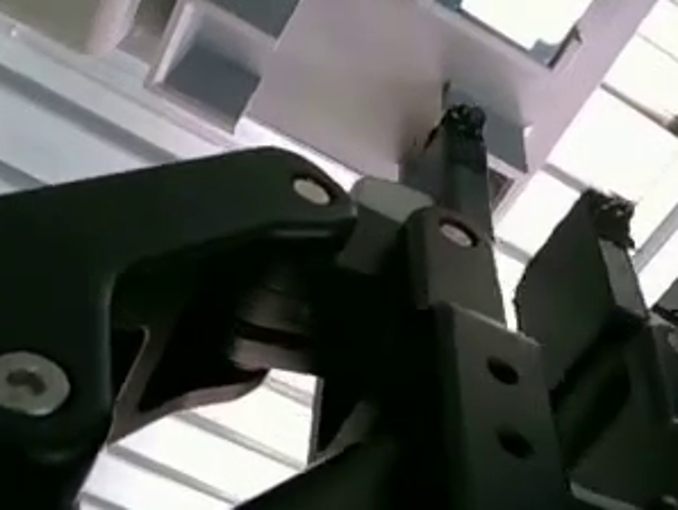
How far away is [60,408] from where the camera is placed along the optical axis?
72 millimetres

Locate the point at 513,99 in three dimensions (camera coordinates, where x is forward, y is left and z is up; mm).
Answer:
(330, -65, 58)

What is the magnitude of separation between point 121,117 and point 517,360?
29.7cm

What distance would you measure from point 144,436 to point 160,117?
17.0cm

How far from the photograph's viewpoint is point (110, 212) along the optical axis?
0.309 feet

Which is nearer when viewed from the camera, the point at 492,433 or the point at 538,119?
the point at 492,433

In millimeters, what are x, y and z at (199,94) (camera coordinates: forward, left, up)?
(311, 46, 54)

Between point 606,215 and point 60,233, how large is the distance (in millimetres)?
88

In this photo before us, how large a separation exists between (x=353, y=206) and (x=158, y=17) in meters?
0.243

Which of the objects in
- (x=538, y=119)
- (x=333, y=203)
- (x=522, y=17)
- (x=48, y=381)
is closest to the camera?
(x=48, y=381)

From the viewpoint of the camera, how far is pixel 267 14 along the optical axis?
302mm

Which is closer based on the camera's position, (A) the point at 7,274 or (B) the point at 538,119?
(A) the point at 7,274

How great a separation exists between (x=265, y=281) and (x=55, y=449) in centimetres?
4.2

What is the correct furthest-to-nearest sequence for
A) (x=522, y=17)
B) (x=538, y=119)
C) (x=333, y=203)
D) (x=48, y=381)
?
(x=538, y=119) > (x=522, y=17) > (x=333, y=203) > (x=48, y=381)

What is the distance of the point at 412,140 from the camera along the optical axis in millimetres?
345

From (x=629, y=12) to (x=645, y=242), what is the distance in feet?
0.327

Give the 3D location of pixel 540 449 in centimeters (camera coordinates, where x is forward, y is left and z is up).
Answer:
(8.1, -1.8, -1.8)

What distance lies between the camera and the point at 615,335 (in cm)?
12.1

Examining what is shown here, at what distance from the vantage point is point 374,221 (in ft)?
0.391

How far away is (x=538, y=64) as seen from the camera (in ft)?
1.014

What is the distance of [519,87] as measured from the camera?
1.075ft

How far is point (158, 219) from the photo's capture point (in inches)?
3.79

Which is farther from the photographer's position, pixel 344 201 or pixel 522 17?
pixel 522 17
